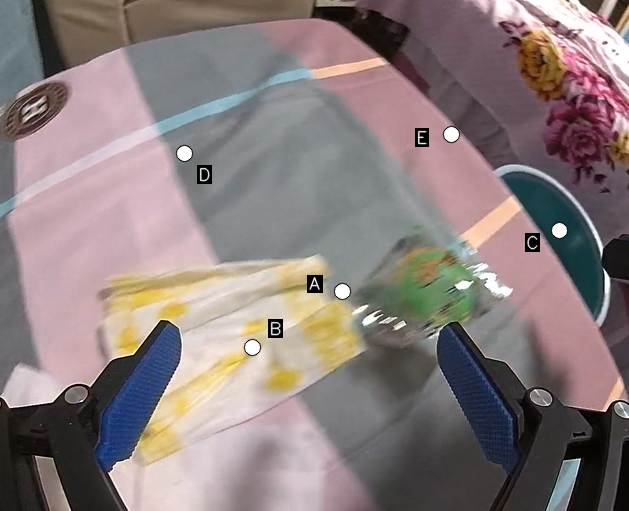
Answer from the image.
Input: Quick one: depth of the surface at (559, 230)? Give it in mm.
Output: 399
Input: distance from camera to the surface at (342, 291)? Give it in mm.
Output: 201
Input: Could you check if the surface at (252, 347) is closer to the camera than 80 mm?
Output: No.
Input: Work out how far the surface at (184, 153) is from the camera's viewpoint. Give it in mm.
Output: 227
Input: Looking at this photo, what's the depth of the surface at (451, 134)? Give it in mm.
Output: 291
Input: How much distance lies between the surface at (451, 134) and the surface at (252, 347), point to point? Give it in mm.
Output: 259
